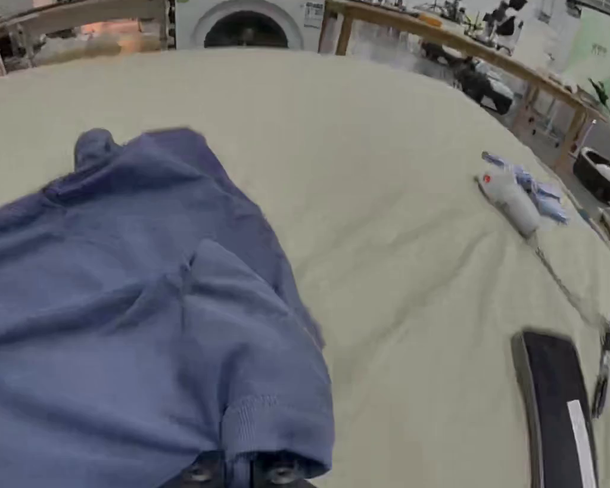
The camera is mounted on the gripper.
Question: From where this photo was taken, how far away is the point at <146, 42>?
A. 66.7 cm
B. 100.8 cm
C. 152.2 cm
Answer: C

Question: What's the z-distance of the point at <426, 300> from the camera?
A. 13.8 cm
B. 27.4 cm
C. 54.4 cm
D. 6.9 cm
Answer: B

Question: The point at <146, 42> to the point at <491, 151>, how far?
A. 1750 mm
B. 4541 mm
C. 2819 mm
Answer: A

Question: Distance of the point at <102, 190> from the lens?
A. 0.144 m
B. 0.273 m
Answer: B

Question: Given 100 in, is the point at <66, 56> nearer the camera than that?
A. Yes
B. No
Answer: A

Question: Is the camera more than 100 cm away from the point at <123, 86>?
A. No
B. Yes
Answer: A

